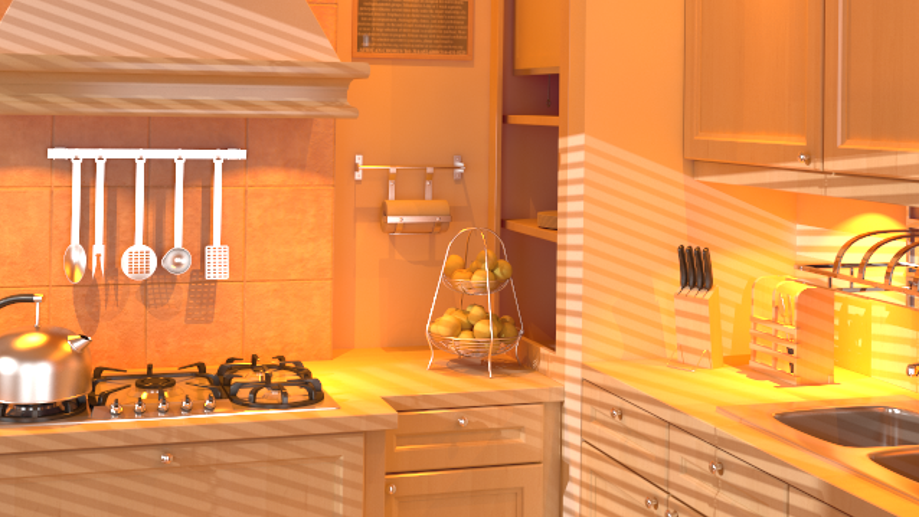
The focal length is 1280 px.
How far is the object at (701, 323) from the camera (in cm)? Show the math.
Opposite edges: (696, 289), (700, 367)
True size ≈ 19.1 cm
Apparent size = √((700 − 696)² + (367 − 289)²) = 78 px
Distance from the camera = focal length × true size ÷ apparent size = 1280 × 19.1 ÷ 78 = 313.4 cm
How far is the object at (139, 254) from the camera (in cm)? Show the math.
Opposite edges: (144, 158), (128, 277)
True size ≈ 31.2 cm
Apparent size = √((144 − 128)² + (277 − 158)²) = 120 px
Distance from the camera = focal length × true size ÷ apparent size = 1280 × 31.2 ÷ 120 = 332.8 cm
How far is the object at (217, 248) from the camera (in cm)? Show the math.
Opposite edges: (217, 157), (216, 280)
True size ≈ 32.4 cm
Apparent size = √((217 − 216)² + (280 − 157)²) = 123 px
Distance from the camera = focal length × true size ÷ apparent size = 1280 × 32.4 ÷ 123 = 337.2 cm
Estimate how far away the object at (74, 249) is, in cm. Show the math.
Opposite edges: (75, 157), (74, 284)
True size ≈ 32.2 cm
Apparent size = √((75 − 74)² + (284 − 157)²) = 127 px
Distance from the camera = focal length × true size ÷ apparent size = 1280 × 32.2 ÷ 127 = 324.5 cm
